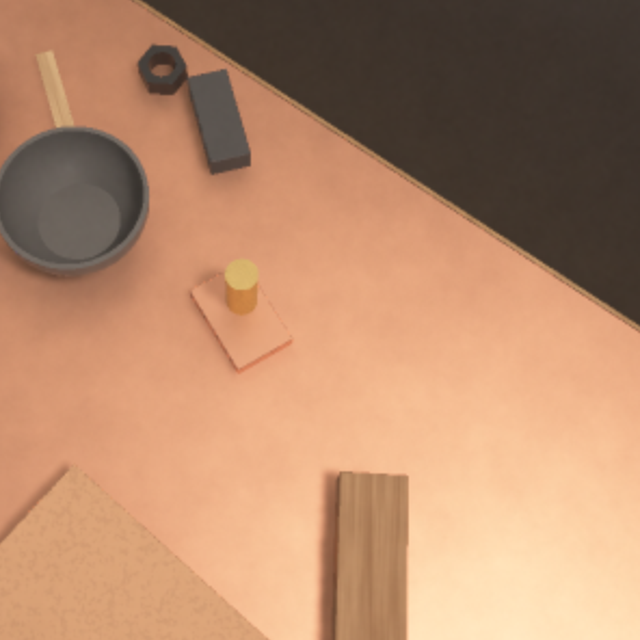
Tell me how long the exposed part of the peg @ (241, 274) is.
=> 5.1 centimeters
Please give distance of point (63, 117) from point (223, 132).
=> 12.1 centimeters
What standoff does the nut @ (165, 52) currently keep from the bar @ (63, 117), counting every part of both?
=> 5.7 centimeters
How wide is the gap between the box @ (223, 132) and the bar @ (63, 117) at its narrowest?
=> 8.7 centimeters
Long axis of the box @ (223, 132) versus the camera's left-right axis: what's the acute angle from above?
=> 74°
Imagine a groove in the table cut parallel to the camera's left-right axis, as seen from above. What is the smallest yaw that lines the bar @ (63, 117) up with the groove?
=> 72°
